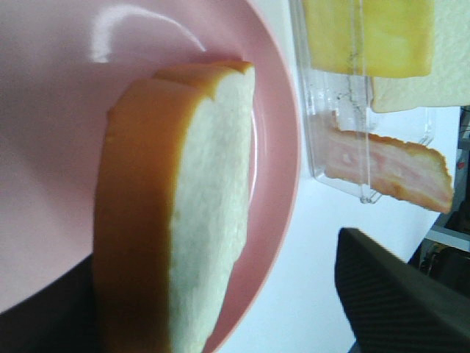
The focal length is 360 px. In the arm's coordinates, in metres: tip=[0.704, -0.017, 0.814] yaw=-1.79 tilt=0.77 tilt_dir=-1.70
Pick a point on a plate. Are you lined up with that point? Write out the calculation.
Plate: pixel (70, 56)
Where the gripper would land, going straight down: (117, 190)
Gap right in the image ≈ -0.015 m
Gap up in the image ≈ 0.061 m
Image right, in the arm's axes = (cos(yaw), sin(yaw)) = (cos(-1.79), sin(-1.79)) = (-0.217, -0.976)
Image up, in the arm's axes = (-sin(yaw), cos(yaw)) = (0.976, -0.217)
Move = gap right * image right + gap up * image up = -0.015 * (-0.217, -0.976) + 0.061 * (0.976, -0.217) = (0.063, 0.001) m
Target = tip + move = (0.704, -0.017) + (0.063, 0.001) = (0.767, -0.016) m
Distance to move = sqrt(0.063^2 + 0.001^2) = 0.063 m
Lined up (within 0.02 m)? 0.063 >= 0.02, so no
